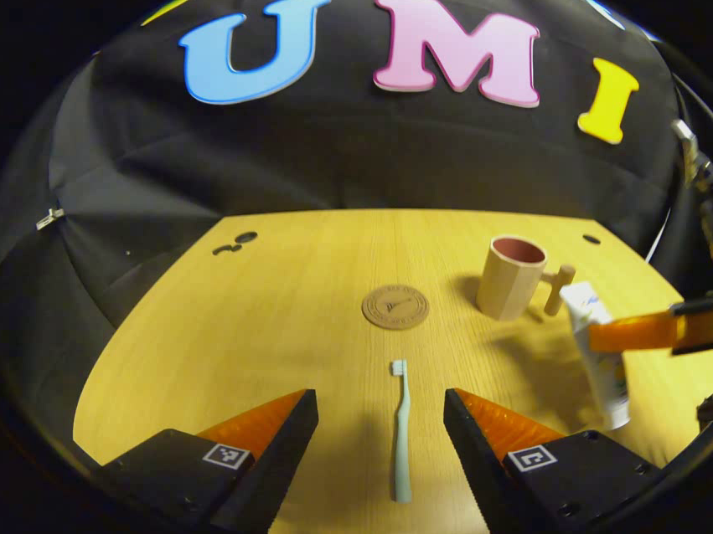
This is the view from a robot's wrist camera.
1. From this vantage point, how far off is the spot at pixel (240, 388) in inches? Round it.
10
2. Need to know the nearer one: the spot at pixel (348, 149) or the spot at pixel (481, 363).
spot at pixel (481, 363)
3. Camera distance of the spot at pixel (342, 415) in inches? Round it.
9
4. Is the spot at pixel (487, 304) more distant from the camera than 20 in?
no
